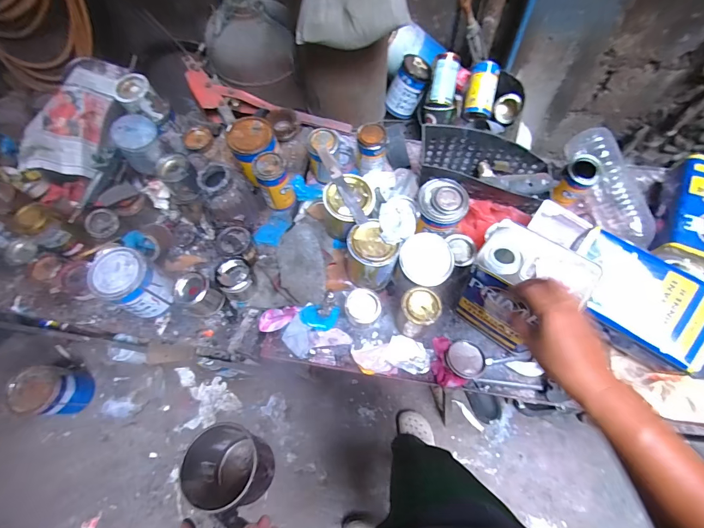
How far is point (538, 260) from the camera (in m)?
0.587
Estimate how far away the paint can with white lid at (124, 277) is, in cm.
70.2
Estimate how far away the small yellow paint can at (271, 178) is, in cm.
79.7
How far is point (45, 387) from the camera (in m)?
1.217
